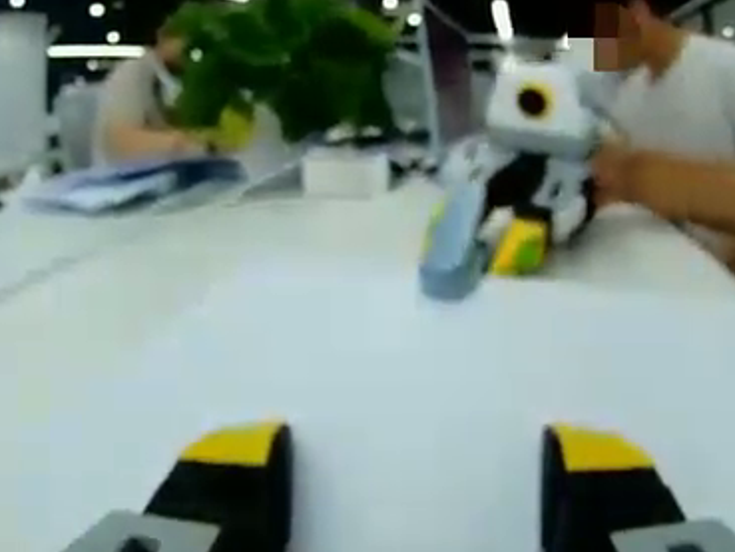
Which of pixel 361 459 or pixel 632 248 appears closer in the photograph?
pixel 361 459

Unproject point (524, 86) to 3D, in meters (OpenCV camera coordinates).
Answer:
(0.104, -0.127, 0.252)

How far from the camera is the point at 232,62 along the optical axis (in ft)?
1.384

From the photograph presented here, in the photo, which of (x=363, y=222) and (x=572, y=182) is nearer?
(x=572, y=182)

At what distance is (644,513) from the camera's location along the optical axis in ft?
0.207

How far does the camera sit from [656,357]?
15.2 cm

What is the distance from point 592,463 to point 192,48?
52.4 centimetres

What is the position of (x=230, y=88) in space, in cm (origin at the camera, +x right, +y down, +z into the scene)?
(-16.9, -21.3, 45.0)

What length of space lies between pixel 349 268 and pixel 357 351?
0.098m

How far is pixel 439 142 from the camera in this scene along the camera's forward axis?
54.3cm

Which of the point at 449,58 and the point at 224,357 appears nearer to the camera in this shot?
the point at 224,357

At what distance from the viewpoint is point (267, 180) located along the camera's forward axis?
1.817 feet

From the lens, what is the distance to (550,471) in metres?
0.094

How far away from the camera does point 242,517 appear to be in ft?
0.231

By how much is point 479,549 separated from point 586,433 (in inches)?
1.65

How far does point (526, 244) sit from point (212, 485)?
0.639 feet

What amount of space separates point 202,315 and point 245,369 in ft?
0.194

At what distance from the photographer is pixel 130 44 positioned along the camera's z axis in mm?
4258

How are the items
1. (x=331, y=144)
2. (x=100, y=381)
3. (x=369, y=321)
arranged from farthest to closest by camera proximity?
(x=331, y=144)
(x=369, y=321)
(x=100, y=381)

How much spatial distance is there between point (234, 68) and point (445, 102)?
0.313 meters

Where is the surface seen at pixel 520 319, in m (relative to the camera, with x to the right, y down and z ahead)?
(0.074, 0.022, 0.198)

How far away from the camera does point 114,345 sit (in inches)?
7.12

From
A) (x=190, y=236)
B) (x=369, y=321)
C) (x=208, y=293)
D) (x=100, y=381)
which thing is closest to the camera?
(x=100, y=381)
